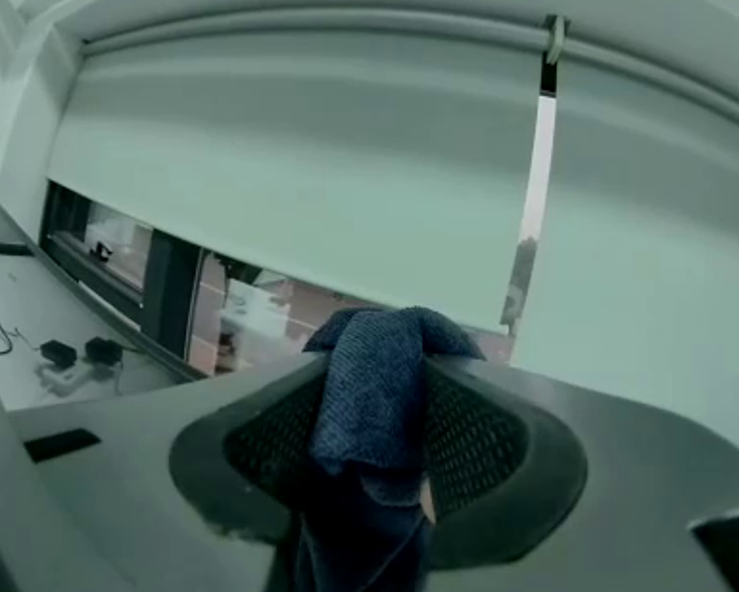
[INFO] further back: the cloth located at (369, 400) or the spot at (254, 254): The spot at (254, 254)
